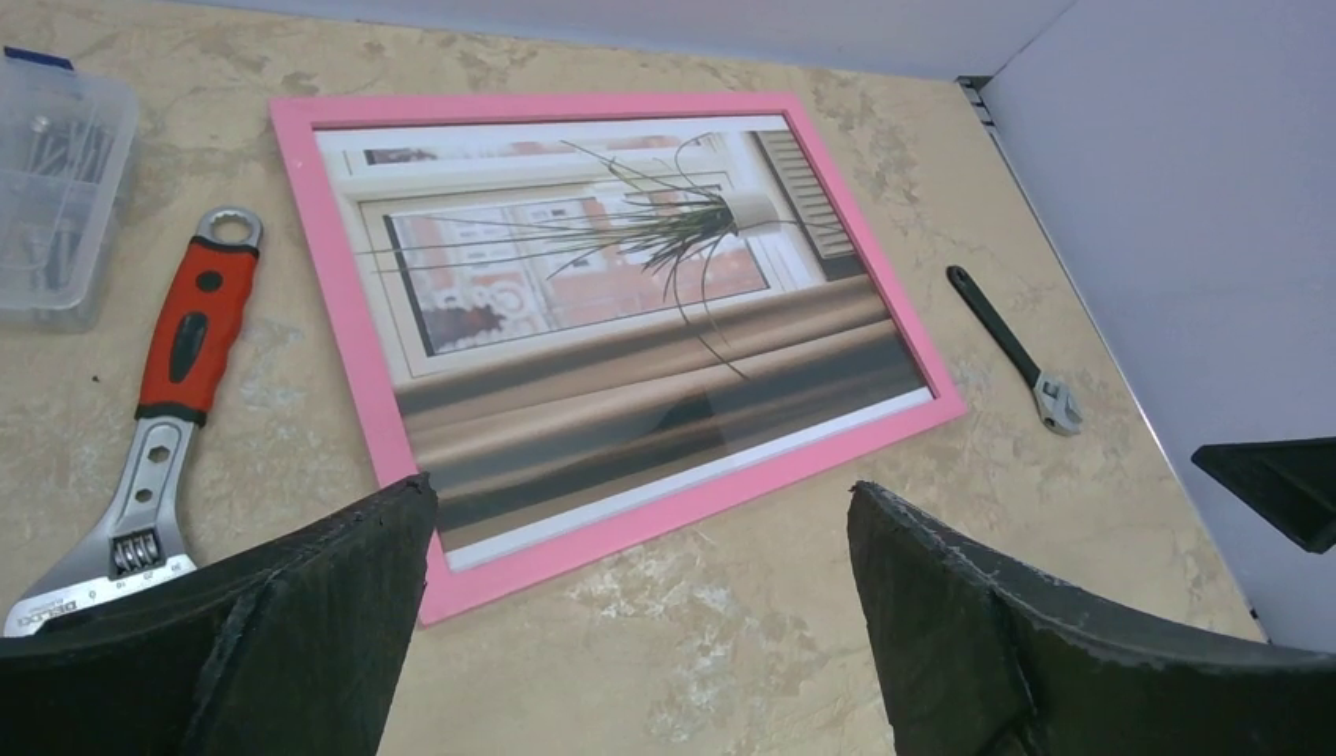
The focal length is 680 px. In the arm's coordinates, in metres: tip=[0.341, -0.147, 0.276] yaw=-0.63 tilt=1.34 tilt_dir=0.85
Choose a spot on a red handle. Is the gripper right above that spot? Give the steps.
Red handle: at (197, 331)
Spot straight below the gripper: (476, 637)
Offset right in the image ≈ -0.164 m
Offset up in the image ≈ 0.139 m
Image right, in the arm's axes = (cos(yaw), sin(yaw)) = (cos(-0.63), sin(-0.63)) = (0.808, -0.589)
Image up, in the arm's axes = (-sin(yaw), cos(yaw)) = (0.589, 0.808)
Move = offset right · image right + offset up · image up = -0.164 · (0.808, -0.589) + 0.139 · (0.589, 0.808) = (-0.051, 0.209) m
New position = tip + move = (0.341, -0.147) + (-0.051, 0.209) = (0.290, 0.062) m
Distance to move = √((-0.051)² + 0.209²) = 0.215 m
Lined up (within 0.02 m)? 0.215 ≥ 0.02, so no
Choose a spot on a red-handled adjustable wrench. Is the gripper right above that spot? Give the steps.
Red-handled adjustable wrench: at (126, 558)
Spot straight below the gripper: (476, 637)
Offset right in the image ≈ -0.159 m
Offset up in the image ≈ 0.023 m
Image right, in the arm's axes = (cos(yaw), sin(yaw)) = (cos(-0.63), sin(-0.63)) = (0.808, -0.589)
Image up, in the arm's axes = (-sin(yaw), cos(yaw)) = (0.589, 0.808)
Move = offset right · image right + offset up · image up = -0.159 · (0.808, -0.589) + 0.023 · (0.589, 0.808) = (-0.115, 0.112) m
New position = tip + move = (0.341, -0.147) + (-0.115, 0.112) = (0.226, -0.035) m
Distance to move = √((-0.115)² + 0.112²) = 0.161 m
Lined up (within 0.02 m)? 0.161 ≥ 0.02, so no
